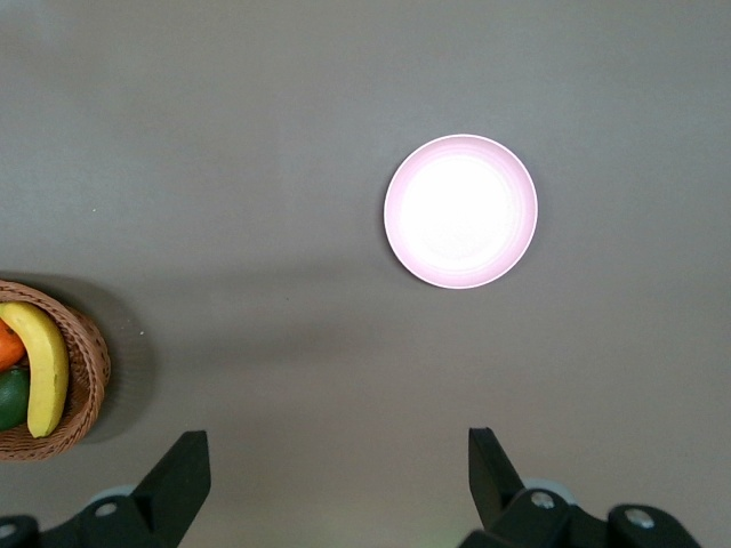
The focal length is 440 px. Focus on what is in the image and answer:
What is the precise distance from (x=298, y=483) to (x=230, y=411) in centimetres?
15.0

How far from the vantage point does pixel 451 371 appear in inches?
24.56

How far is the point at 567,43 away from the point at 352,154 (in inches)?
11.93

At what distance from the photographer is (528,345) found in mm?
615

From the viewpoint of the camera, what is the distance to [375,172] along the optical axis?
58.0 centimetres

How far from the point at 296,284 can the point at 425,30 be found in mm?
367

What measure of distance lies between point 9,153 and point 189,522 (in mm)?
663

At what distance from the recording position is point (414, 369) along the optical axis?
624 millimetres

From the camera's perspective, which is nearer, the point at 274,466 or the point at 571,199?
the point at 571,199

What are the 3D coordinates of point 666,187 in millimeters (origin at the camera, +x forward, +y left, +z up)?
(577, -393, 116)

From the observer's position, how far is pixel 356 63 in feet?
1.832

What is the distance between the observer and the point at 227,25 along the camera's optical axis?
1.817 ft

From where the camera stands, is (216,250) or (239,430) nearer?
(216,250)

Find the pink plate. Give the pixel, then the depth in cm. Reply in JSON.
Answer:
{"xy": [459, 211], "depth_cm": 58.0}

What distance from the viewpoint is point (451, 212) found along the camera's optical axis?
22.85 inches

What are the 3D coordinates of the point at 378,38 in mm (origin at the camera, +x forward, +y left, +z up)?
(553, -13, 299)

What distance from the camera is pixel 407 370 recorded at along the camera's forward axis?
625 mm

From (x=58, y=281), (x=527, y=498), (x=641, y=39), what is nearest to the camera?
(x=527, y=498)
